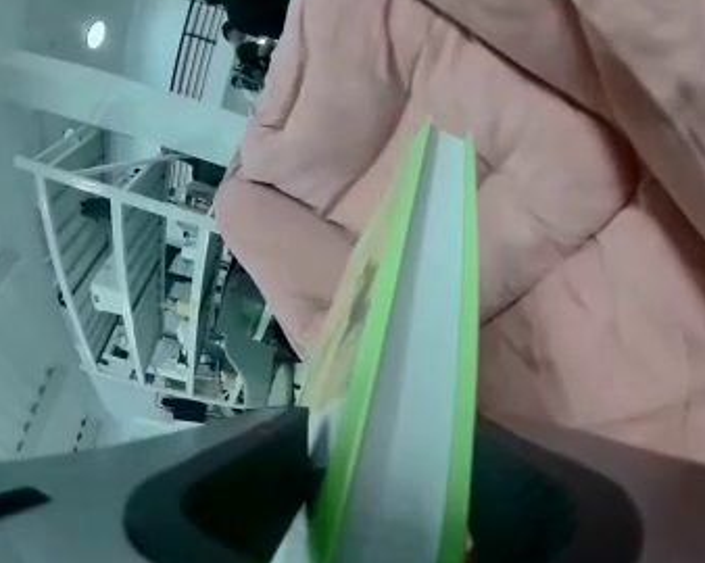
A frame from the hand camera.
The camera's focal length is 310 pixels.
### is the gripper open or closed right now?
closed around something, not fully shut

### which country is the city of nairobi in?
nairobi is in kenya.

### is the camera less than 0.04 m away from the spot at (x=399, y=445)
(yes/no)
No.

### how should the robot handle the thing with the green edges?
keep a firm but gentle grip on both covers so it doesn't slip or get bent.

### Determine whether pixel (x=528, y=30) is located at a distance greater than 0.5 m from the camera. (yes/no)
No.

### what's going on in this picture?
a gripper is holding a book-like item with bright green edges over some rumpled pink fabric, with a white shelf full of stuff in the background.

